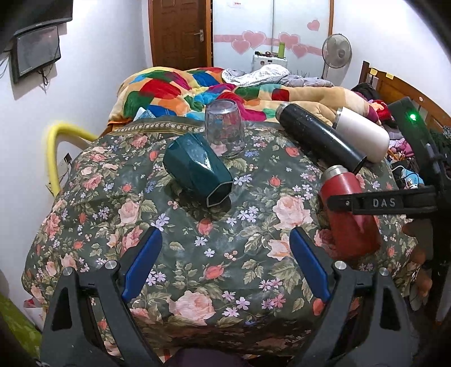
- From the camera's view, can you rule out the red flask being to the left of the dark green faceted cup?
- Yes
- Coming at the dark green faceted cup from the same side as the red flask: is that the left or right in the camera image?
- Right
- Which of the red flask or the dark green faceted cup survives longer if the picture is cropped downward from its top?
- The red flask
